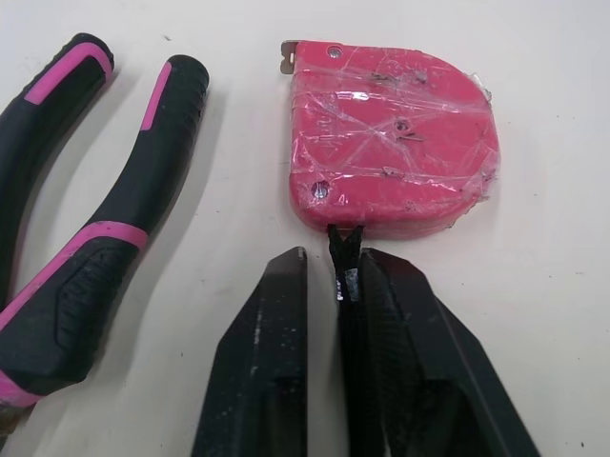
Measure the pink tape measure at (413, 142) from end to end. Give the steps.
Physical size ≈ 5.7 cm
Opposite edges: (290, 137), (499, 146)
Size in the image = sqrt((499 - 290)^2 + (146 - 137)^2) = 209 px
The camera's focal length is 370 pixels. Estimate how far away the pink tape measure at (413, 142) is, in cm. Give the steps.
Distance = focal length * physical size / size in the image = 370 * 5.7 / 209 = 10.1 cm
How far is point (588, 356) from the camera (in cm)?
9.6
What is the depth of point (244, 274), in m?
0.10
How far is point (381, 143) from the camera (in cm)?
10.0
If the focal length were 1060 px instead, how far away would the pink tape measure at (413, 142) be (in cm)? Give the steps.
Distance = focal length * physical size / size in the image = 1060 * 5.7 / 209 = 28.9 cm
